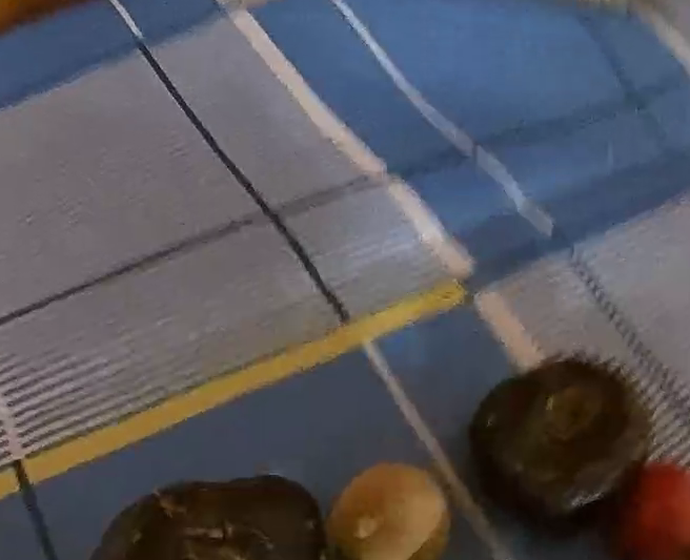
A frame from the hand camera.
For this image, is the spot at (275, 314) less than 8 centimeters away from the camera? Yes or no? no
For this image, is the spot at (201, 360) less than 34 centimeters away from the camera? Yes or no? yes
For this image, is the spot at (280, 546) less than 7 centimeters away from the camera? Yes or no? no
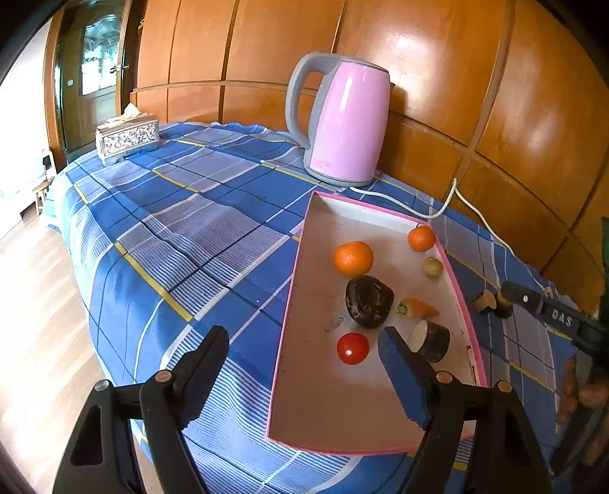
For this image, is the spot at (199, 402) less than 3.9 centimeters away from the camera? Yes or no? no
For this image, is the spot at (291, 181) less than 80 centimeters away from the camera? Yes or no? yes
For this image, is the spot at (390, 87) less than 67 centimeters away from the camera? Yes or no? yes
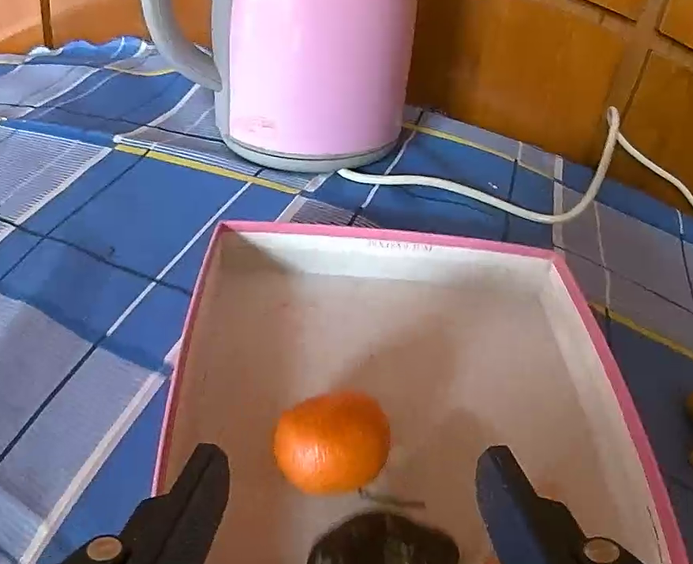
For this image, is the spot at (440, 92) less than 70 centimeters away from the camera? Yes or no? yes
For this image, is the spot at (531, 5) less than 16 centimeters away from the camera? Yes or no? no
For this image, is the spot at (302, 210) less than 13 centimeters away from the camera? Yes or no? no
